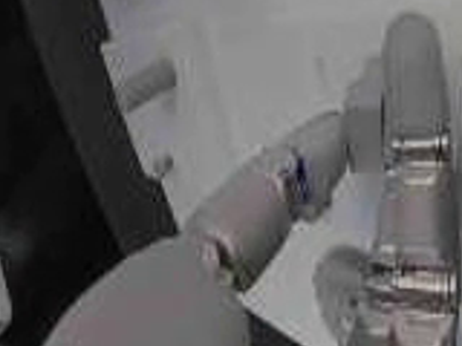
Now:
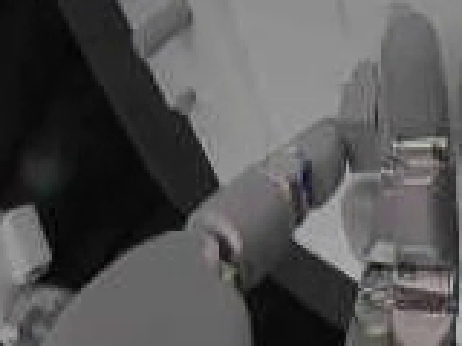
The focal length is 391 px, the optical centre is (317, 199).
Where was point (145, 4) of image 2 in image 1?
[130, 63]
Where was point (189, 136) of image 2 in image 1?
[160, 204]
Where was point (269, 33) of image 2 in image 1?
[249, 95]
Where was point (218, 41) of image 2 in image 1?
[198, 102]
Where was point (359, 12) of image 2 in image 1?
[337, 68]
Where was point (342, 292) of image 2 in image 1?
out of view
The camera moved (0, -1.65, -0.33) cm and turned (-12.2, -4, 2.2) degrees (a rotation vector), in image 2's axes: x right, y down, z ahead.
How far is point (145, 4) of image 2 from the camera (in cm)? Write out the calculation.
In image 1: (130, 63)
Lens distortion: too large to triangulate
Estimated depth ≈ 25.5 cm
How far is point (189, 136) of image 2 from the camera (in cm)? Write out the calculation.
In image 1: (160, 204)
Lens distortion: too large to triangulate
Estimated depth ≈ 41.2 cm
